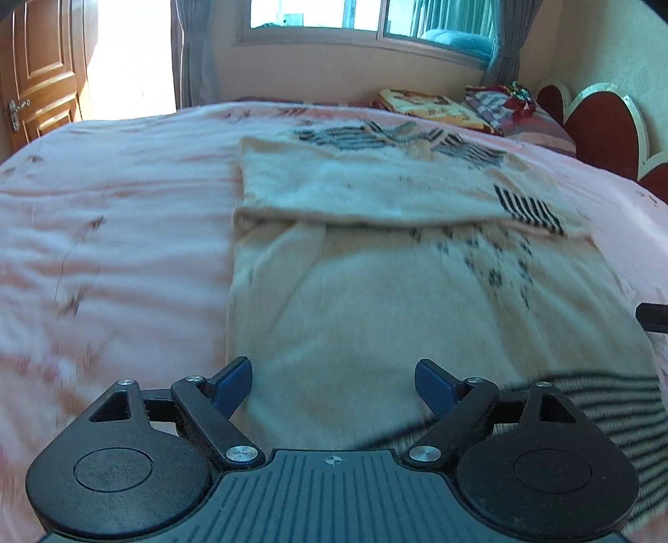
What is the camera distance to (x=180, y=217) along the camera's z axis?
0.792 feet

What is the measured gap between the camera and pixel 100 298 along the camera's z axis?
0.178 m

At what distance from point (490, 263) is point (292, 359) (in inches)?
6.50

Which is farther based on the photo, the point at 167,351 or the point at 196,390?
the point at 167,351

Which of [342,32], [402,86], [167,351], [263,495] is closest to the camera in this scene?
[263,495]

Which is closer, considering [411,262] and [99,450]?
[99,450]

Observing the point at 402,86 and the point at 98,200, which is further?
the point at 402,86

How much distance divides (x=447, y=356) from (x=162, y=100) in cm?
294.1

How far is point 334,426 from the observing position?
14.0cm

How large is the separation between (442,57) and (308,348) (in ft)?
6.971

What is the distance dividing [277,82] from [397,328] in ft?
6.282

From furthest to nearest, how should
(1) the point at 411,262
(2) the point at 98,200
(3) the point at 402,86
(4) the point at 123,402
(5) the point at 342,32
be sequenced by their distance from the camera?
1. (3) the point at 402,86
2. (5) the point at 342,32
3. (2) the point at 98,200
4. (1) the point at 411,262
5. (4) the point at 123,402

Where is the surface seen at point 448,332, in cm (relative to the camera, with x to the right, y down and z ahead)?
(6.9, 2.6, 18.1)

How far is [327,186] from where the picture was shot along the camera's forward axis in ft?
0.913

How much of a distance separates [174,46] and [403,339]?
2.076m

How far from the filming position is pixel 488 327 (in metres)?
0.184

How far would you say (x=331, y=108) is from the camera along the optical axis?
0.473 m

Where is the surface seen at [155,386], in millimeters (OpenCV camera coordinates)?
(-99, 52, 144)

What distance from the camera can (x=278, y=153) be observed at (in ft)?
1.069

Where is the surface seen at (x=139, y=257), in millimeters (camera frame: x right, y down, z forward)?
(-151, -25, 206)

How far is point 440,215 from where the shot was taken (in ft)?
0.846

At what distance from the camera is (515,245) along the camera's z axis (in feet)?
0.816

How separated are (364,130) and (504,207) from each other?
23.0 cm
